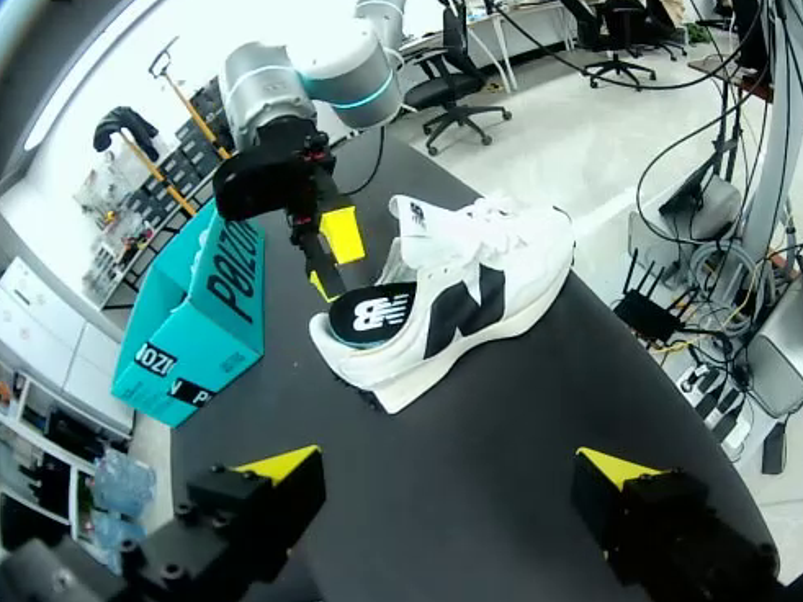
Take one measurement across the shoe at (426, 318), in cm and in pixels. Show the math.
Physical size ≈ 23.2 cm
Edge pixels: (376, 394), (502, 205)
Size in pixels = √((502 − 376)² + (394 − 205)²) = 227 px
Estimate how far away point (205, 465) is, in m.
0.416
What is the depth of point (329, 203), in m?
0.256
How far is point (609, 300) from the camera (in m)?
1.031
